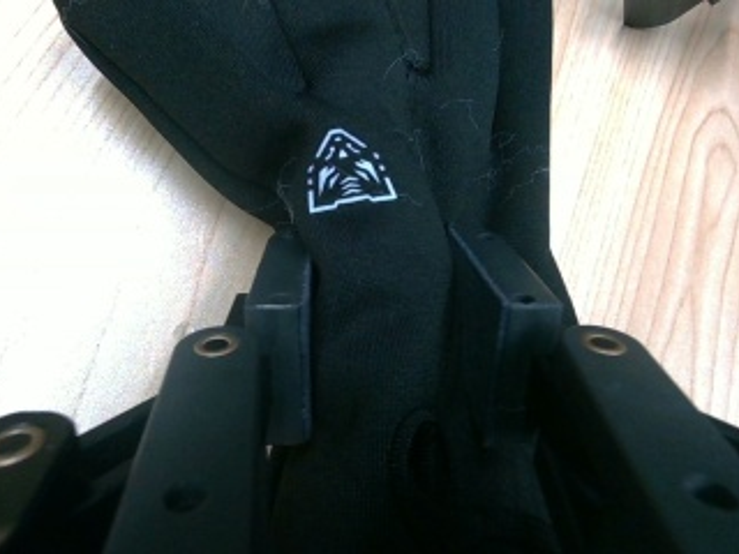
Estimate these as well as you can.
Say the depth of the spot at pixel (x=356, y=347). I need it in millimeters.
86 mm.
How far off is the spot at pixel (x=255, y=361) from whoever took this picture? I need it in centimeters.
That's 7.0 cm.
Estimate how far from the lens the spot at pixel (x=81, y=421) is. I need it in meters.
0.096 m from the camera.
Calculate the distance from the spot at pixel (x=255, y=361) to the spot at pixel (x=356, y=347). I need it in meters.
Approximately 0.021 m.
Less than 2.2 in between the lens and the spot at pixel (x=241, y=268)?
no
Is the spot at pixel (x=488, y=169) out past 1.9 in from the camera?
yes
